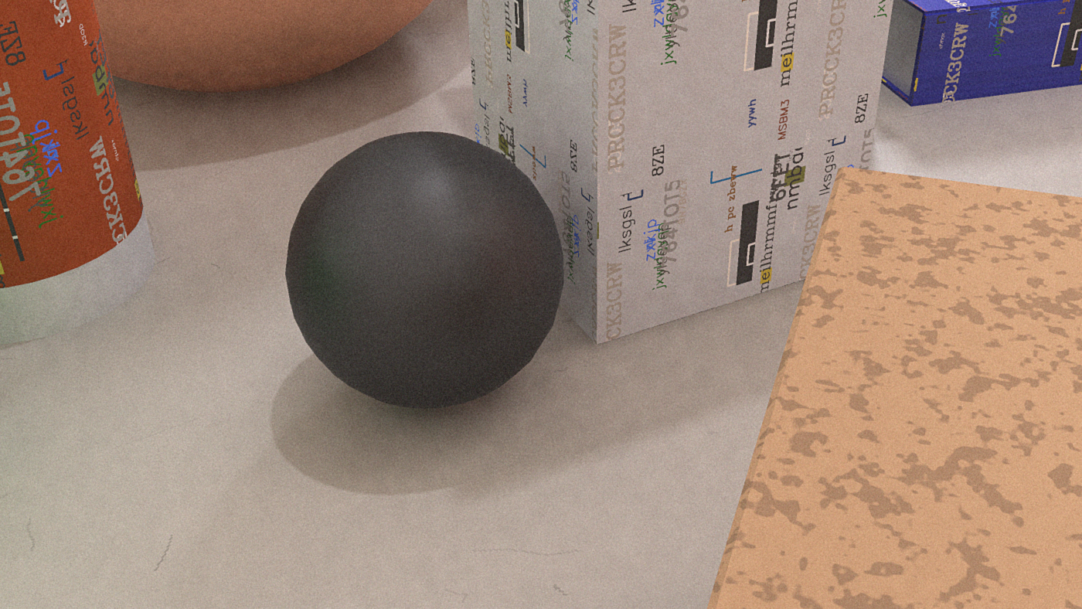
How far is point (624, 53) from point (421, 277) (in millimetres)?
61

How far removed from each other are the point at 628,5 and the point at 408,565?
11.3cm

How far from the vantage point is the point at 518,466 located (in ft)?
0.76

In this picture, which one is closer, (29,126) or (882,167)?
(29,126)

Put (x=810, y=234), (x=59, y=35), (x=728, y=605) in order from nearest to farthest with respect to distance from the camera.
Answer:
(x=728, y=605) < (x=59, y=35) < (x=810, y=234)

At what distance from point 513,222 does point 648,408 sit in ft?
0.17

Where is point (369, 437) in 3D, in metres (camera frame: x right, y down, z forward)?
(-0.036, 0.028, 0.240)

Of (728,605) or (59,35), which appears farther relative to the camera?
(59,35)

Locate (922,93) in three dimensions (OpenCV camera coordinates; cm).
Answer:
(12.0, -6.7, 36.6)

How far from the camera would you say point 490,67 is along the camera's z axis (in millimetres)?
277

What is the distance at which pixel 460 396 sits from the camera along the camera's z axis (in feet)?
0.75

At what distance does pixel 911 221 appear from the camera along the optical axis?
145 mm

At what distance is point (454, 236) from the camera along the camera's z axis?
0.21 meters

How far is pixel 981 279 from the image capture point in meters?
0.13

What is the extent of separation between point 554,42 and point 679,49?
0.087ft

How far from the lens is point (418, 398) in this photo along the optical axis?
0.23 m

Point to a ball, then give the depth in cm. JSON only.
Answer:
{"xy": [424, 270], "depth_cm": 21.1}

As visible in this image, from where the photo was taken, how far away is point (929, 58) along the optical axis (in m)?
0.36
